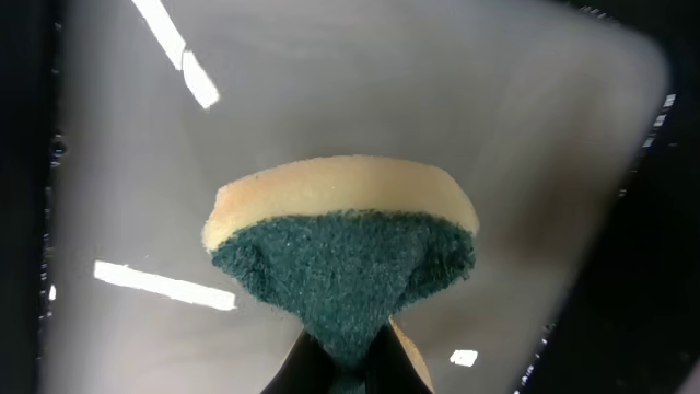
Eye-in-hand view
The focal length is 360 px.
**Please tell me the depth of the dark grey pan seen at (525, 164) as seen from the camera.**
4.3 in

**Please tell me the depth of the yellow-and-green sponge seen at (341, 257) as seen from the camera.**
2.6 in

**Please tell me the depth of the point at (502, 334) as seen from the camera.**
5.1 in

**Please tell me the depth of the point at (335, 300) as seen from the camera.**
2.7 in

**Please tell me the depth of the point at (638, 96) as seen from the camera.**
4.2 in

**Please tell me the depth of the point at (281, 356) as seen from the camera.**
5.0 in

